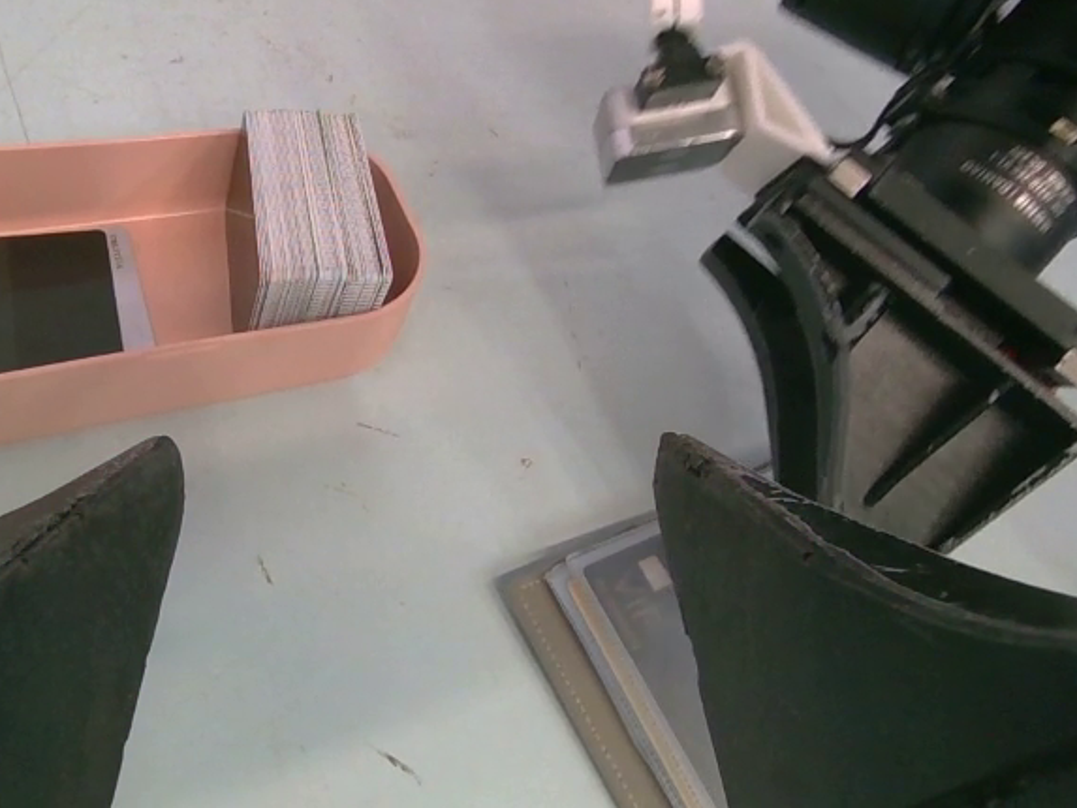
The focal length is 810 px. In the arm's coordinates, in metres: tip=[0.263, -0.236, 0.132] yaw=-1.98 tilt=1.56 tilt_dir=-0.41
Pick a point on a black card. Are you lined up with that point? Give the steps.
Black card: pixel (36, 301)
Going straight down, the gripper lands at: (326, 669)
Offset right in the image ≈ -0.115 m
Offset up in the image ≈ 0.120 m
Image right, in the arm's axes = (cos(yaw), sin(yaw)) = (cos(-1.98), sin(-1.98)) = (-0.398, -0.917)
Image up, in the arm's axes = (-sin(yaw), cos(yaw)) = (0.917, -0.398)
Move = offset right · image right + offset up · image up = -0.115 · (-0.398, -0.917) + 0.120 · (0.917, -0.398) = (0.156, 0.058) m
Goal = tip + move = (0.263, -0.236) + (0.156, 0.058) = (0.419, -0.178) m
Distance to move = √(0.156² + 0.058²) = 0.166 m
Lined up (within 0.02 m)? 0.166 ≥ 0.02, so no
